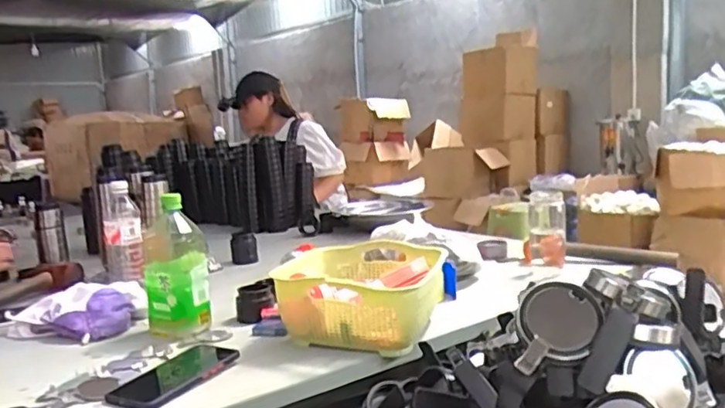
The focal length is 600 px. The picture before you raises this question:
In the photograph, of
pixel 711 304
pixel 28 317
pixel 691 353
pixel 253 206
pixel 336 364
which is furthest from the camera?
pixel 253 206

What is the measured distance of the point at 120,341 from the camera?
2.985ft

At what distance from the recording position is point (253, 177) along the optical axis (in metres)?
1.93

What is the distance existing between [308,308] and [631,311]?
430mm

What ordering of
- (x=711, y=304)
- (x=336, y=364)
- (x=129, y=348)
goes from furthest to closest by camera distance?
(x=129, y=348) > (x=336, y=364) > (x=711, y=304)

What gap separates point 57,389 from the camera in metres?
0.72

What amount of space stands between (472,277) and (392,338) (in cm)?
35.6

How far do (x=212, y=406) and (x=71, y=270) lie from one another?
28.55 inches

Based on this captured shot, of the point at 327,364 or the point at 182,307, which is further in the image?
the point at 182,307

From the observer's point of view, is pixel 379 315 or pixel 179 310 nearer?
pixel 379 315

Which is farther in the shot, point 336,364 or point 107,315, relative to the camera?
point 107,315

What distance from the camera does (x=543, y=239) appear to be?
45.89 inches

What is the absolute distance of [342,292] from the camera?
0.78m

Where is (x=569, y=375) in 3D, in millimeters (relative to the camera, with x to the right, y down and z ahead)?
(166, 138, 485)

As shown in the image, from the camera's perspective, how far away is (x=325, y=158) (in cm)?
229.7

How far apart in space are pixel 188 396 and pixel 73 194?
218.9 centimetres

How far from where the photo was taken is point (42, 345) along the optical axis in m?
0.93

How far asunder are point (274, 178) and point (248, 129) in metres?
0.92

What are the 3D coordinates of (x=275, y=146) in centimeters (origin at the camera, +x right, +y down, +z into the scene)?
(-26.1, -17.3, 180.9)

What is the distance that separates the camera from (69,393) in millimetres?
707

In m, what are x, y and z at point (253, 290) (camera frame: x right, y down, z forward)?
(-0.174, 0.137, 0.959)

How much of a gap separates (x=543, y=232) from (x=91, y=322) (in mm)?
808

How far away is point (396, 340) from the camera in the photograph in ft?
2.53
